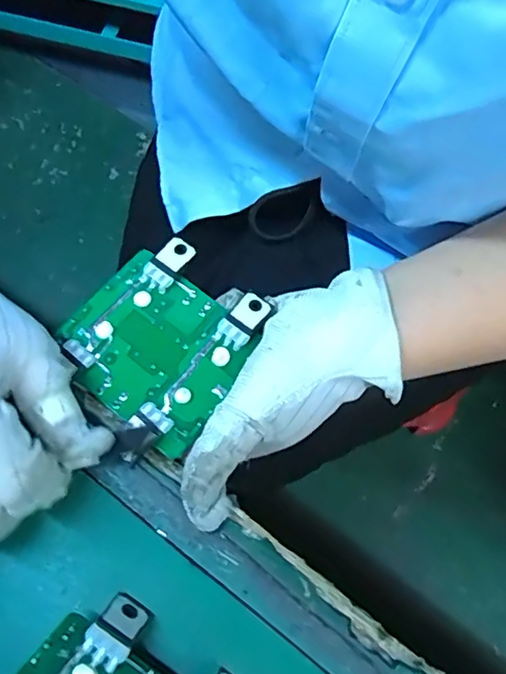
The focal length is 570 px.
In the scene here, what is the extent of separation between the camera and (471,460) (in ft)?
3.548

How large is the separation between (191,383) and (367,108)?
139mm

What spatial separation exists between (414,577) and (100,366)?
90.9 centimetres

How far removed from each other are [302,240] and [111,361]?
0.171 meters

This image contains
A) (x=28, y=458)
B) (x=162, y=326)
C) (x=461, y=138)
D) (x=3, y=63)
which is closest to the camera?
(x=28, y=458)

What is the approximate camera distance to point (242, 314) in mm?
272

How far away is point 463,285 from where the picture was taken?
26.5cm

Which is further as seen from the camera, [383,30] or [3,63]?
[3,63]

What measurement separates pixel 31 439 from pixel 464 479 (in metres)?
1.015

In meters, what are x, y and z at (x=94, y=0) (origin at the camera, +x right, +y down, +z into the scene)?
(-0.321, -0.682, 1.130)

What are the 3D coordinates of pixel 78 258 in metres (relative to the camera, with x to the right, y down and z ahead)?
(-0.340, -0.154, 1.089)

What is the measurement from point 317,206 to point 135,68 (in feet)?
3.408

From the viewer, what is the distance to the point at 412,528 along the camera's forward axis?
1.046 metres

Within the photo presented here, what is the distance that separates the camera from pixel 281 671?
21.7 centimetres

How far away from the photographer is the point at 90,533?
0.231 m

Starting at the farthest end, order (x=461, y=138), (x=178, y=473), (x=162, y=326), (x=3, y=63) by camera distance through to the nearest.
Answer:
(x=3, y=63) > (x=162, y=326) > (x=178, y=473) > (x=461, y=138)

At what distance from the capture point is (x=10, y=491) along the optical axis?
187 millimetres

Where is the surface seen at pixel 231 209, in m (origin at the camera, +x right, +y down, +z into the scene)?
(-0.016, -0.093, 0.410)

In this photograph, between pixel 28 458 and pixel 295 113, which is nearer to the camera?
pixel 28 458

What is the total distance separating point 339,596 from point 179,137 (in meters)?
0.342

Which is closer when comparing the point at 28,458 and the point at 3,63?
the point at 28,458

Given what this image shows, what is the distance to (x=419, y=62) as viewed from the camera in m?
0.203

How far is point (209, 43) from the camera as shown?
27.4 centimetres
